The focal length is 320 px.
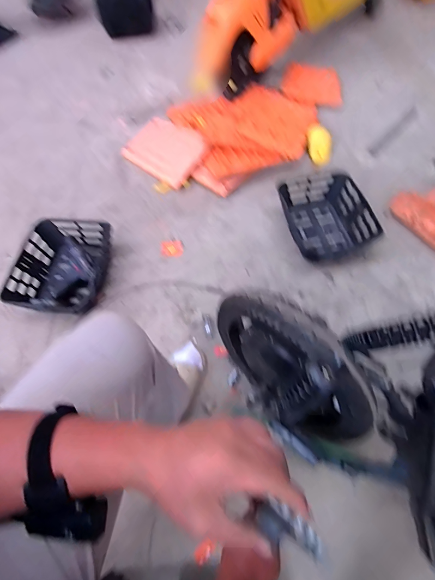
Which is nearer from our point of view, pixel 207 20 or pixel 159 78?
pixel 207 20

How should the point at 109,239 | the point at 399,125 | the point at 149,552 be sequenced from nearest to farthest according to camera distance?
the point at 149,552 < the point at 109,239 < the point at 399,125

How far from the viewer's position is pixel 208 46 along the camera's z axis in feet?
4.010

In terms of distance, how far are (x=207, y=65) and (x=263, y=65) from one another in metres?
0.259

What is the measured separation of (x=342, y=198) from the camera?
1.095 metres

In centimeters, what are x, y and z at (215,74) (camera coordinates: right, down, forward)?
(-0.8, -87.3, 129.3)

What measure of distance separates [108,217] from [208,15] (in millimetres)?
811

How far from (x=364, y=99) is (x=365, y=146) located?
289 millimetres

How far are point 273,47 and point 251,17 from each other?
0.568ft

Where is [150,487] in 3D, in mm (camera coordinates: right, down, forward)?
(-55, 162, 260)

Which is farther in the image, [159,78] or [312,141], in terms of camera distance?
[159,78]

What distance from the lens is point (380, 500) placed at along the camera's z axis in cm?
67.5

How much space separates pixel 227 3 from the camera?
3.743 feet

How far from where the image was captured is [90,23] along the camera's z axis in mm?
1676

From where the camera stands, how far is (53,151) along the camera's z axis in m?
1.246

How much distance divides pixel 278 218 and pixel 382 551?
0.917 meters

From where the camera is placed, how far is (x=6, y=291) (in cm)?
88.6

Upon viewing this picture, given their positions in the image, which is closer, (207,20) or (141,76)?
(207,20)

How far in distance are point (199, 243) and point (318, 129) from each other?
0.691 metres

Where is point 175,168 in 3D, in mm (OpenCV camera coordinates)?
(-164, -478, 1254)

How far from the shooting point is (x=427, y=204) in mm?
1042

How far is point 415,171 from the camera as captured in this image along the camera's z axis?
1.174 meters

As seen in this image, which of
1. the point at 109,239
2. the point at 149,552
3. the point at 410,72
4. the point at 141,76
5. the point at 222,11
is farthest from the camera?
the point at 141,76
